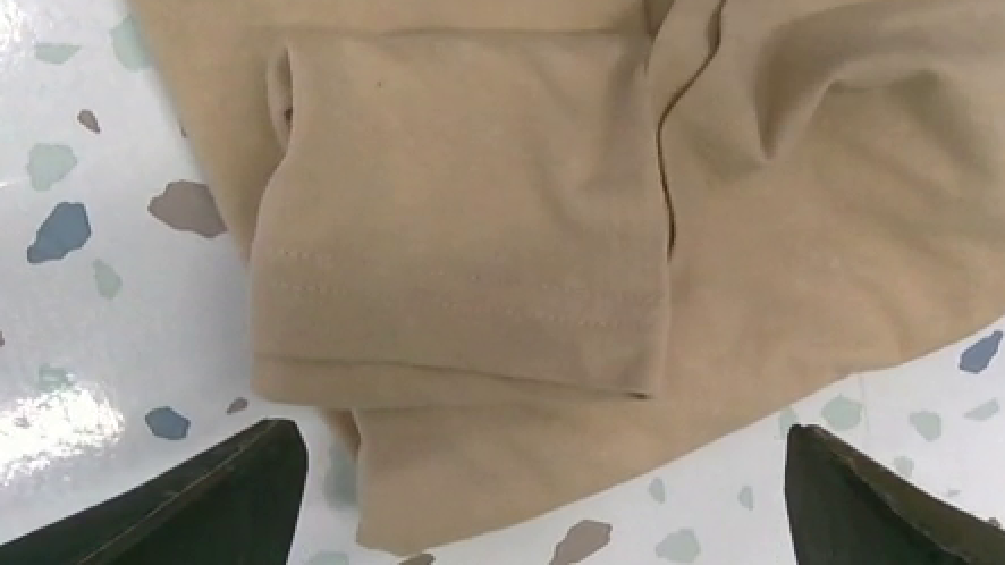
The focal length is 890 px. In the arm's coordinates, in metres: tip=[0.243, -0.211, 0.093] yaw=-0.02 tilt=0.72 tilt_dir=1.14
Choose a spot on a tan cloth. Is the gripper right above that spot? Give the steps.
Tan cloth: pixel (593, 162)
Going straight down, the gripper lands at: (470, 361)
Error right in the picture: about 0.029 m
Error up in the picture: about 0.044 m
Picture right, in the arm's axes = (cos(yaw), sin(yaw)) = (cos(-0.02), sin(-0.02)) = (1.000, -0.020)
Picture up, in the arm's axes = (-sin(yaw), cos(yaw)) = (0.020, 1.000)
Move = error right * picture right + error up * picture up = 0.029 * (1.000, -0.020) + 0.044 * (0.020, 1.000) = (0.030, 0.043) m
Target = tip + move = (0.243, -0.211) + (0.030, 0.043) = (0.273, -0.168) m
Length of the move = sqrt(0.030^2 + 0.043^2) = 0.052 m
Lined up (within 0.02 m)? 0.052 >= 0.02, so no
